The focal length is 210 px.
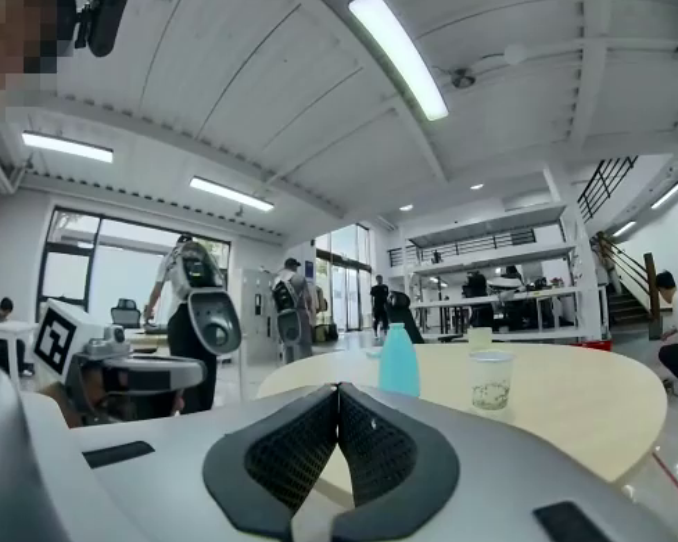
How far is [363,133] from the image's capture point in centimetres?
220.2

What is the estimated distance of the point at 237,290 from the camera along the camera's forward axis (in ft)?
12.508

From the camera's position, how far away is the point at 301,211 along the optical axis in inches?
159.67

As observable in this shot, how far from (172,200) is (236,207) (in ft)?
3.962

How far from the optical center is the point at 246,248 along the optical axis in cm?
453.3

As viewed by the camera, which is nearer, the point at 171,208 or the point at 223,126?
the point at 223,126

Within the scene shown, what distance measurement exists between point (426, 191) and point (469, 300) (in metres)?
1.829

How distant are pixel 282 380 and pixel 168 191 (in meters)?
4.024

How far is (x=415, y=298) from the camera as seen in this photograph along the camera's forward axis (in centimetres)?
239.9

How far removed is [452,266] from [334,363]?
7.154 ft

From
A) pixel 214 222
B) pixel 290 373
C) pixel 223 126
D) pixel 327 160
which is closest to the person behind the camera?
pixel 290 373

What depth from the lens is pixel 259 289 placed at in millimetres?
4029

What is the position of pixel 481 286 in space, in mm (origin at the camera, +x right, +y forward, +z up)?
(2195, 2866, -211)

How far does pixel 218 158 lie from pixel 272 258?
3017mm

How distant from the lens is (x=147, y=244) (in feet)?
10.360

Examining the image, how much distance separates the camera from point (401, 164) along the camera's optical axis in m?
2.723

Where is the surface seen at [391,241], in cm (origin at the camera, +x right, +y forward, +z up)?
(162.0, 633.6, 90.4)

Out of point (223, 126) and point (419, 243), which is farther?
point (419, 243)

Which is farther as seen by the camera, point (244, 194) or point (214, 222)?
point (214, 222)

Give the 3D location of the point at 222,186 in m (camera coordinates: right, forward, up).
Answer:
(-1.510, 2.439, 1.123)

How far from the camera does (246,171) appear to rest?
2.522 m

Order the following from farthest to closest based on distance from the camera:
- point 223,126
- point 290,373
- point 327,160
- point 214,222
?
point 214,222, point 327,160, point 223,126, point 290,373

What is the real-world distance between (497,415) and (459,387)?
146 mm
